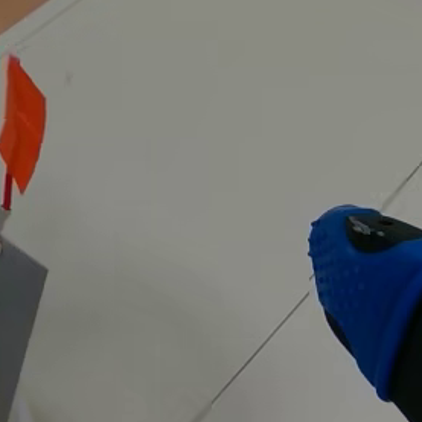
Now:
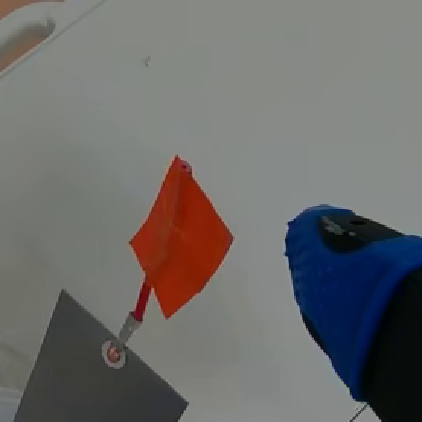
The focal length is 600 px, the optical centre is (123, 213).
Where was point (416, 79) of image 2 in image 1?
[299, 78]
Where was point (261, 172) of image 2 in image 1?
[167, 162]
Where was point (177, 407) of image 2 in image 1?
[40, 274]
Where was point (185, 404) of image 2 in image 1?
[46, 271]
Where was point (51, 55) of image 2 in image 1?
out of view
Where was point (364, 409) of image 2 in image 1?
[263, 349]
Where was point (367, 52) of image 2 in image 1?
[257, 60]
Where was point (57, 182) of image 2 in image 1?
out of view
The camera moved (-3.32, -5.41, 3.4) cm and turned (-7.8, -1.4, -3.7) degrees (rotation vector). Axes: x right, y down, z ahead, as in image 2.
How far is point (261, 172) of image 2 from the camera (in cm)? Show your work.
Match in image 1: (167, 162)
Lens distortion: small
Without the rotation = (167, 162) rotated by (7.8, 1.4, 3.7) degrees = (189, 82)
Parallax in y = 82 - 172 = -90 px
Pixels from centre = 82 - 213 = -131 px
Depth = (focal length · move down - pixels from centre · move ahead) / parallax = (600 · (-5.41) - (-131) · 3.4) / (-90) = (-3246 - (-445.4)) / (-90) = -2800.6 / (-90) = 31.1 cm
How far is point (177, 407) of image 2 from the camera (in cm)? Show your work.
Match in image 1: (40, 274)
Lens distortion: small
Without the rotation = (40, 274) rotated by (7.8, 1.4, 3.7) degrees = (54, 187)
Parallax in y = 187 - 407 = -220 px
Pixels from centre = 187 - 213 = -26 px
Depth = (focal length · move down - pixels from centre · move ahead) / parallax = (600 · (-5.41) - (-26) · 3.4) / (-220) = (-3246 - (-88.4)) / (-220) = -3157.6 / (-220) = 14.4 cm
